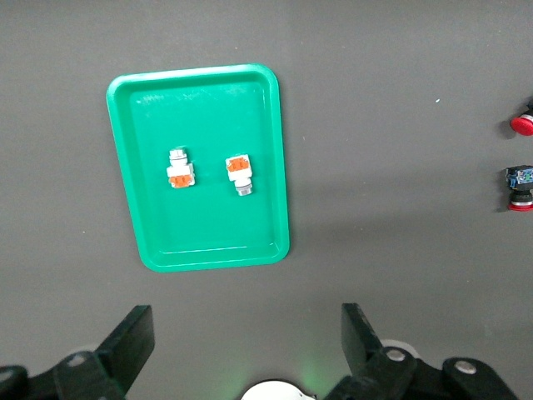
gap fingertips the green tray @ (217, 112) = 42 centimetres
